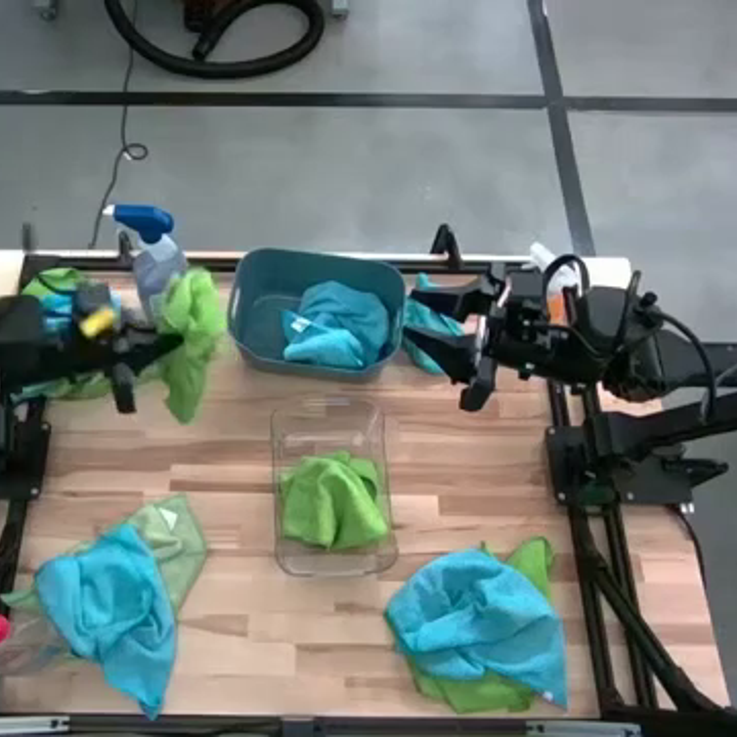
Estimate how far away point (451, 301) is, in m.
0.723
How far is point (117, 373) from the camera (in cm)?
71.7
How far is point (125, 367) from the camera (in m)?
0.724
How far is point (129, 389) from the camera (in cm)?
70.9
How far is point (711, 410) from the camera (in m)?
0.819
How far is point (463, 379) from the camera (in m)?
0.678
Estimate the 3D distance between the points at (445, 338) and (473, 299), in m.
0.076
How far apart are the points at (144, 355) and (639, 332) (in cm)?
53.2
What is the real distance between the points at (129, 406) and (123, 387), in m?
0.029
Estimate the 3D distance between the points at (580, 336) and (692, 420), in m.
0.323
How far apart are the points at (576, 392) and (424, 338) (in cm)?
18.9
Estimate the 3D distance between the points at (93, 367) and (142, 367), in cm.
6.0
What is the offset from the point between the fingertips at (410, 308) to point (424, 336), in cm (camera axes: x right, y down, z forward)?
1.0, 3.2, -2.6
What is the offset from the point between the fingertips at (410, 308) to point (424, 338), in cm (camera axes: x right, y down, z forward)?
1.0, 3.4, -2.4
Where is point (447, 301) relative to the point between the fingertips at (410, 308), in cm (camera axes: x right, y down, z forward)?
4.4, -0.8, 1.8
